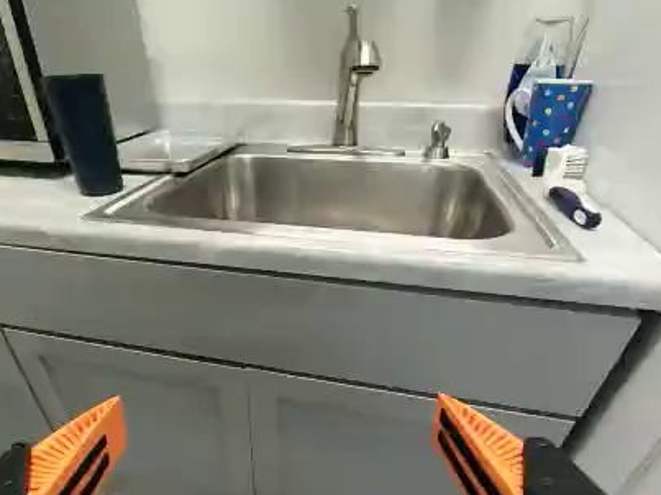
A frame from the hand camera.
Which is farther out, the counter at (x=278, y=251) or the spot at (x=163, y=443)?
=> The spot at (x=163, y=443)
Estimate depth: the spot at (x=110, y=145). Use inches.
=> 24.1 inches
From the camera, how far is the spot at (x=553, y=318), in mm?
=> 465 millimetres
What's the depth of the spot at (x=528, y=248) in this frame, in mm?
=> 486 millimetres
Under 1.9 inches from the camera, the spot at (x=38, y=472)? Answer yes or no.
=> No
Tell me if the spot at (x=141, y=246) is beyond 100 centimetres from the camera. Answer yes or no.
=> No
